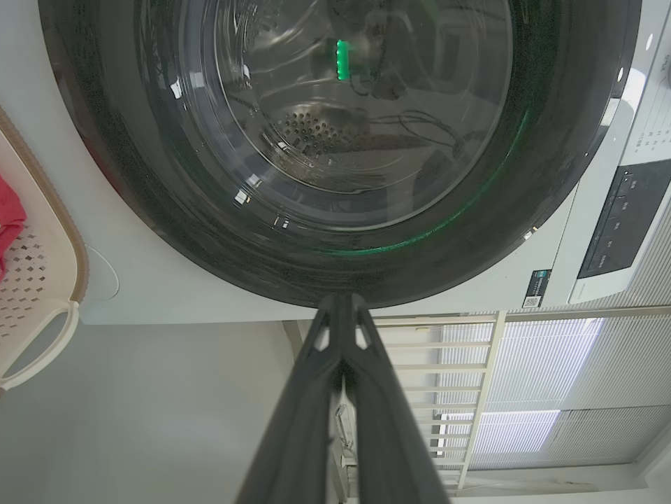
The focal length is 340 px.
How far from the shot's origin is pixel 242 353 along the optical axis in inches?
45.93

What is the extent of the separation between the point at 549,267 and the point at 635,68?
0.23 metres

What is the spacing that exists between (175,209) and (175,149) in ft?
0.20

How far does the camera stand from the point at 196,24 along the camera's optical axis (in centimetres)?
29.8

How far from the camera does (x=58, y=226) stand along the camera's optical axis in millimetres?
382

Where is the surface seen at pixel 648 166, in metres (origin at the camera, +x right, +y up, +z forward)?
(0.331, 0.090, 0.330)

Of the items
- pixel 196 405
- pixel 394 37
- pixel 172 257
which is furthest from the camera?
pixel 196 405

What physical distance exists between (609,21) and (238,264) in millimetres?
388

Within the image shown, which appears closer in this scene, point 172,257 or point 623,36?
point 623,36

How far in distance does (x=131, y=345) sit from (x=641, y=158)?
83.4 cm

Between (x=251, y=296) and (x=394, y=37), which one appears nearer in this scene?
(x=394, y=37)

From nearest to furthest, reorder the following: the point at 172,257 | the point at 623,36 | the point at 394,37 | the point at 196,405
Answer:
the point at 623,36, the point at 394,37, the point at 172,257, the point at 196,405

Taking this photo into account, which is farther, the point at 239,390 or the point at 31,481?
the point at 239,390

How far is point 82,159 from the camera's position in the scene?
362 millimetres

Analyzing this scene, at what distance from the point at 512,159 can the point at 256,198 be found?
0.26 meters

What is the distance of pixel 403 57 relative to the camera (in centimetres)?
30.3

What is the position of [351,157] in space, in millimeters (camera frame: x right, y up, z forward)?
(17, 102, 362)

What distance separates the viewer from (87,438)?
0.55 meters

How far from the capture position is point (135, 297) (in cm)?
47.7

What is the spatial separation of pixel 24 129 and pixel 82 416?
1.449 ft

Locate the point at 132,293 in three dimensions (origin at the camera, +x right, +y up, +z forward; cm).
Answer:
(-27.6, -5.7, 47.4)

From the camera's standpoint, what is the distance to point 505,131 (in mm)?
297

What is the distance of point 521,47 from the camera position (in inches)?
10.27
